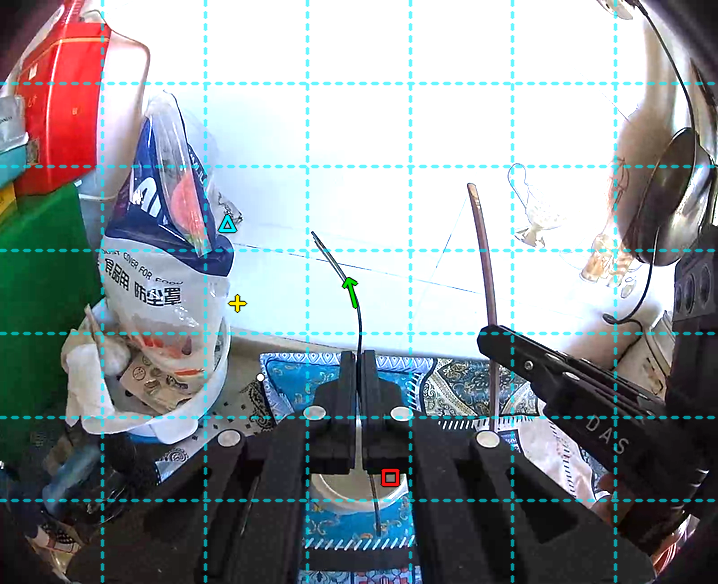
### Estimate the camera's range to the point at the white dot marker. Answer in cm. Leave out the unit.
33.2

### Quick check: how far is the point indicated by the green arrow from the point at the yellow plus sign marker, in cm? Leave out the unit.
14.4

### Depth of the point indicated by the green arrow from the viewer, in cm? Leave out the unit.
29.9

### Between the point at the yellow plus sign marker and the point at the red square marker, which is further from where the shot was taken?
point at the yellow plus sign marker

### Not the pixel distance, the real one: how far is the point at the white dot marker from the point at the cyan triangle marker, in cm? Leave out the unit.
22.6

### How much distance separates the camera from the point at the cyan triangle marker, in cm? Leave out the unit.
17.8

